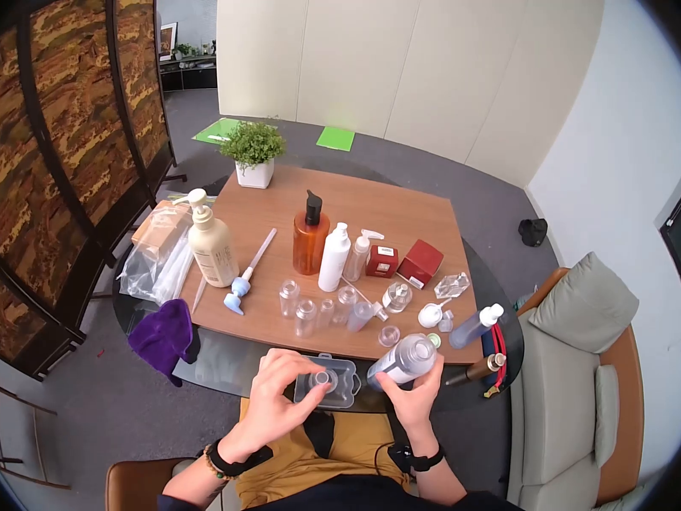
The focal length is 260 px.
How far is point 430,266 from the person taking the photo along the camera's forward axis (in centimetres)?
58.1

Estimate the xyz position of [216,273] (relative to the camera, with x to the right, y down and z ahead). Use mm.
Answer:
(-238, 35, 460)

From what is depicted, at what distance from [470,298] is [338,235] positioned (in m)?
0.414

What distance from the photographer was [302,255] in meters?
0.567

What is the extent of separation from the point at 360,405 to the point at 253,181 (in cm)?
65.3

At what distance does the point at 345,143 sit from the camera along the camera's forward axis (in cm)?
239.9

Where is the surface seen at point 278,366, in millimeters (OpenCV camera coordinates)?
(-75, 137, 296)

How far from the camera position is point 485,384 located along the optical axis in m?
0.498

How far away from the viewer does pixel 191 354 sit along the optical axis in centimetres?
42.8

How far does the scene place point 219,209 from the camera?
0.666m

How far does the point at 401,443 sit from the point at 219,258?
0.481 m

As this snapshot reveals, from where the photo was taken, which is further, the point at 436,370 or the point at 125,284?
the point at 125,284

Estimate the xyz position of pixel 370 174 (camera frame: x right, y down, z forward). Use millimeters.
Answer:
(110, -291, 908)

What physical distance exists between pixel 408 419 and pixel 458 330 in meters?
0.249

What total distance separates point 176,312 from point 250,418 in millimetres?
293

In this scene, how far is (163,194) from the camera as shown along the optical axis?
4.877 ft

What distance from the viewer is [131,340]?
0.402 meters

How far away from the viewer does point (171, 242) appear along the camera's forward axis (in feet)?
1.741

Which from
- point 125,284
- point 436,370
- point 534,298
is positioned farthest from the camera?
point 534,298

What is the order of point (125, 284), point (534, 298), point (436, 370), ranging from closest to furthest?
point (436, 370)
point (125, 284)
point (534, 298)

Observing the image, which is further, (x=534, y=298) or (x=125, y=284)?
(x=534, y=298)

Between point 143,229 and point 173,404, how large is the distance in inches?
29.64
